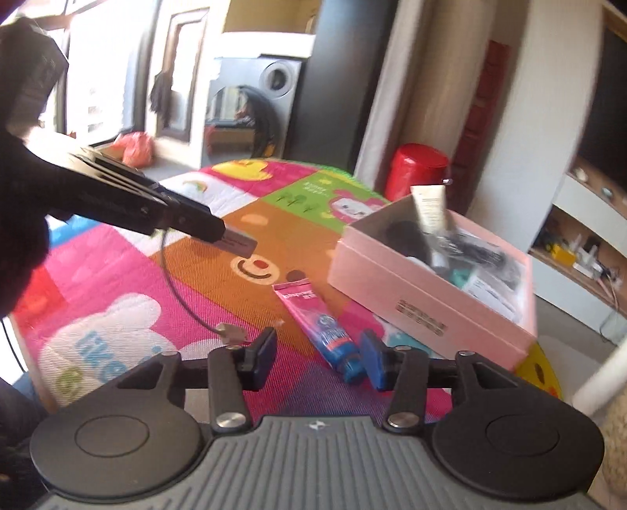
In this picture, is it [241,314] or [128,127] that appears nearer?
[241,314]

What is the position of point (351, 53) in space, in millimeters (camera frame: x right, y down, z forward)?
(143, -909, 1013)

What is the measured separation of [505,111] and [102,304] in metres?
1.763

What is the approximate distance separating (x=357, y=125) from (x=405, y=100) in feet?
0.897

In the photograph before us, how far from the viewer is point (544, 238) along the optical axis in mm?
1452

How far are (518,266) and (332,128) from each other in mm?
1107

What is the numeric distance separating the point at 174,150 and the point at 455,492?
2189 mm

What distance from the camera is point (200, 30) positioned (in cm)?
128.5

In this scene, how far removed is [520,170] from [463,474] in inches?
67.66

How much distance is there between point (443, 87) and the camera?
114.5 cm

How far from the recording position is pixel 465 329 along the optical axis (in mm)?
222

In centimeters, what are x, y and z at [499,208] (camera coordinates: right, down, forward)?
(102.8, -31.7, 140.3)

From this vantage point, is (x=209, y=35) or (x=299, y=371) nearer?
(x=299, y=371)

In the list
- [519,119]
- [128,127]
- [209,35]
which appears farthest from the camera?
[128,127]

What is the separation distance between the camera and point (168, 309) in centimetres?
22.3

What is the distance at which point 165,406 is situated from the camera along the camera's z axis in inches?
2.20

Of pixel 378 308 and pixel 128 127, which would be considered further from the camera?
pixel 128 127

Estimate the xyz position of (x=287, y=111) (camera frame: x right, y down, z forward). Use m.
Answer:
(-0.149, -0.734, 1.256)

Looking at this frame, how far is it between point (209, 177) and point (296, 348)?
0.351m

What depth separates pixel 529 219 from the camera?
4.369 ft

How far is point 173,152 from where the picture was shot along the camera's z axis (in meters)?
1.785

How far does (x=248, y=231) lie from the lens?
0.348 meters

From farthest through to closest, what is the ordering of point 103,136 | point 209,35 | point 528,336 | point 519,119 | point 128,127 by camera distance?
point 128,127 → point 103,136 → point 209,35 → point 519,119 → point 528,336
